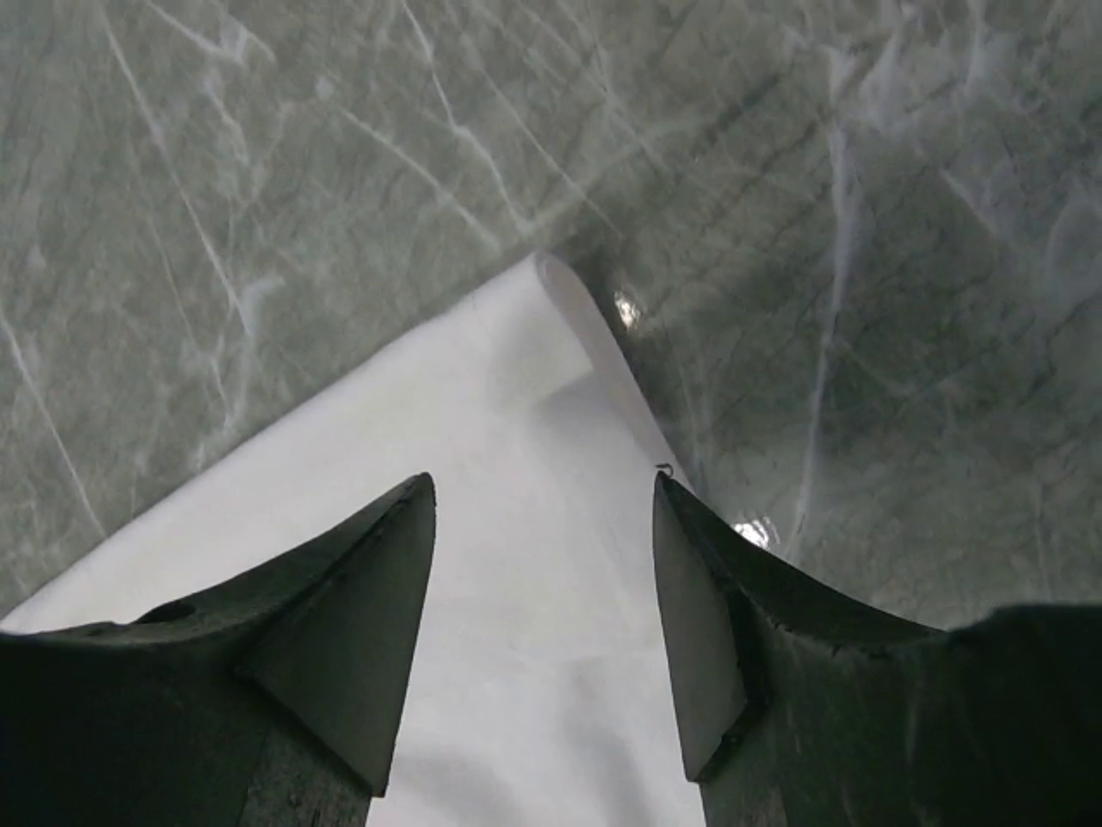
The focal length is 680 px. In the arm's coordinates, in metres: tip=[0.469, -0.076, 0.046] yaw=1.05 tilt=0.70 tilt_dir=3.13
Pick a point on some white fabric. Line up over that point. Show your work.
White fabric: at (538, 722)
Going straight down, the gripper lands at: (589, 452)
Error right in the picture ≈ -0.016 m
Error up in the picture ≈ -0.090 m
Picture right, in the arm's axes = (cos(yaw), sin(yaw)) = (cos(1.05), sin(1.05)) = (0.498, 0.867)
Picture up, in the arm's axes = (-sin(yaw), cos(yaw)) = (-0.867, 0.498)
Move = error right * picture right + error up * picture up = -0.016 * (0.498, 0.867) + (-0.090) * (-0.867, 0.498) = (0.070, -0.059) m
New position = tip + move = (0.469, -0.076) + (0.070, -0.059) = (0.539, -0.135) m
Distance to move = sqrt(0.070^2 + (-0.059)^2) = 0.092 m
Lined up already (within 0.02 m)? 0.092 >= 0.02, so no
